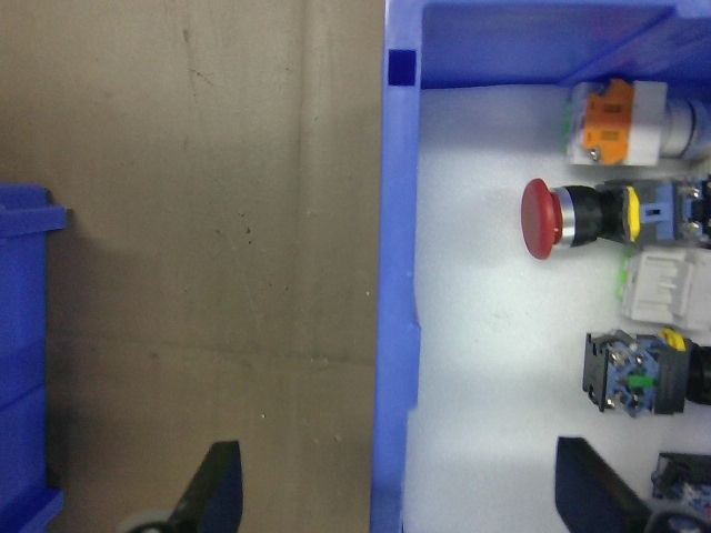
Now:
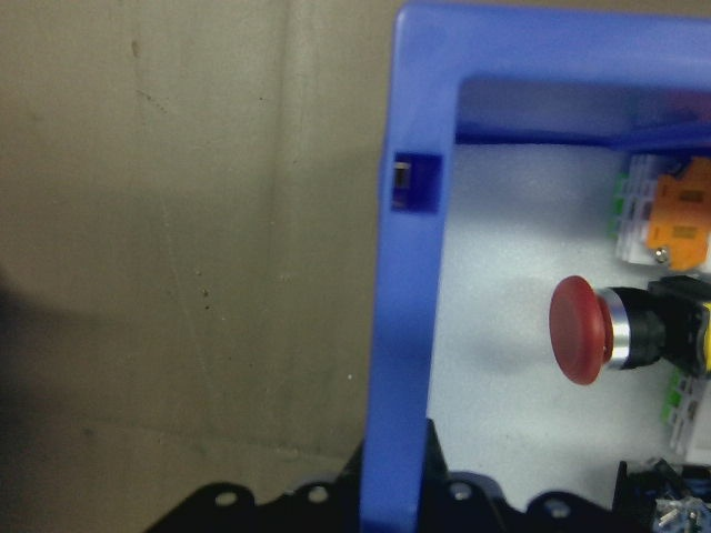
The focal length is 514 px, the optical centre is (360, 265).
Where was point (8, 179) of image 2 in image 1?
[85, 146]
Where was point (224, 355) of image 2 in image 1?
[265, 282]
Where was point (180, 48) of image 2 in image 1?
[222, 33]
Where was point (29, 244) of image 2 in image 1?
[103, 199]
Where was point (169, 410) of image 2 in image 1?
[220, 331]
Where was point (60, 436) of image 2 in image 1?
[130, 360]
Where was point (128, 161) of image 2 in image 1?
[182, 126]
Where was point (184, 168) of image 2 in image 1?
[228, 128]
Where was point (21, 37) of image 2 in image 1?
[95, 31]
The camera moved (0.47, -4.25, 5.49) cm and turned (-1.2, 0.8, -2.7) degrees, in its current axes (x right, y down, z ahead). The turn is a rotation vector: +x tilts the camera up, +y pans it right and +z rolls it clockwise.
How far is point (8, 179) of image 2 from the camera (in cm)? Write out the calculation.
Match in image 1: (85, 146)
Lens distortion: small
Corrected for the turn = (85, 146) rotated by (1.2, -0.8, 2.7) degrees = (80, 120)
Parallax in x = 80 - 8 = 72 px
Pixels from centre = 80 - 360 = -280 px
Depth = (focal length * move right - pixels from centre * move ahead) / parallax = (514 * 0.47 - (-280) * 5.49) / 72 = (241.58 - (-1537.2)) / 72 = 1778.78 / 72 = 24.7 cm
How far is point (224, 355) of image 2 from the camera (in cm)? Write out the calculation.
Match in image 1: (265, 282)
Lens distortion: small
Corrected for the turn = (265, 282) rotated by (1.2, -0.8, 2.7) degrees = (257, 267)
Parallax in y = 267 - 355 = -88 px
Pixels from centre = 267 - 265 = 2 px
Depth = (focal length * move down - pixels from centre * move ahead) / parallax = (514 * (-4.25) - 2 * 5.49) / (-88) = (-2184.5 - 10.98) / (-88) = -2195.48 / (-88) = 24.9 cm
